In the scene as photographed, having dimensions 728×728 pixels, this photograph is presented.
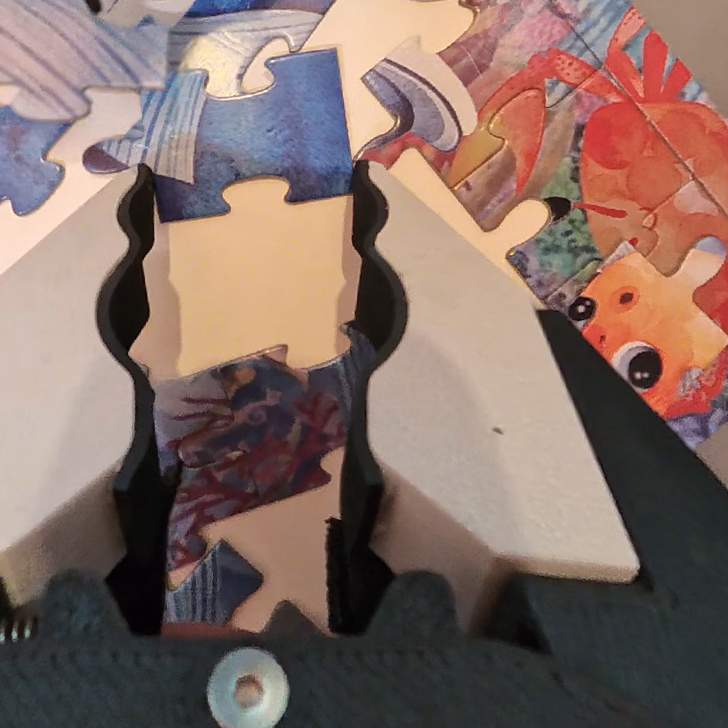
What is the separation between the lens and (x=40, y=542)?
2.51 inches

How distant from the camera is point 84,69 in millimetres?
134

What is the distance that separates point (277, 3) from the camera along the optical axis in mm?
140

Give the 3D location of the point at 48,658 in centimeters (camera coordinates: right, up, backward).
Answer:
(-2.5, -2.2, -5.3)

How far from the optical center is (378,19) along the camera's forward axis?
145 mm

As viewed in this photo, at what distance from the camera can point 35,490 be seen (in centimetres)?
6.7

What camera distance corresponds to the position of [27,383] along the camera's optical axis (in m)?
0.076

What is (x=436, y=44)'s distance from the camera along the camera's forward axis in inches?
5.85

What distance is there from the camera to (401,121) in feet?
0.493

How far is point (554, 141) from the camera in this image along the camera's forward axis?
15.8cm
